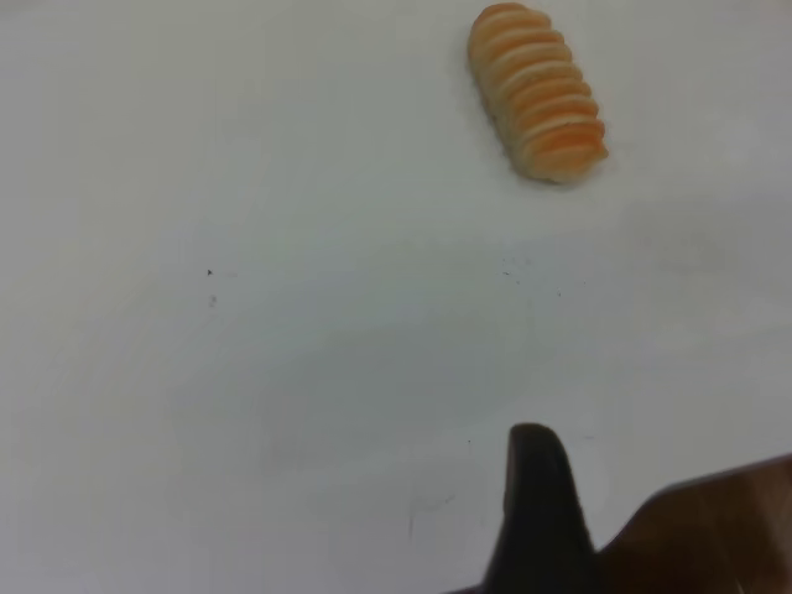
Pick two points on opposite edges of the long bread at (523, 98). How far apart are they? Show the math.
Real span ~ 6.7 cm
Opposite edges: (488, 116), (579, 71)
Span in pixels = sqrt((579 - 488)**2 + (116 - 71)**2) = 102 px
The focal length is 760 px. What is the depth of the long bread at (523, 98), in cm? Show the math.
Depth = focal length * real span / span in pixels = 760 * 6.7 / 102 = 49.9 cm
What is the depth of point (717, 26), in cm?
55.8
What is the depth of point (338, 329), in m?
0.470
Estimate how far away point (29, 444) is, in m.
0.453
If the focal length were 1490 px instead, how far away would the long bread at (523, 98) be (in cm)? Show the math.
Depth = focal length * real span / span in pixels = 1490 * 6.7 / 102 = 97.9 cm
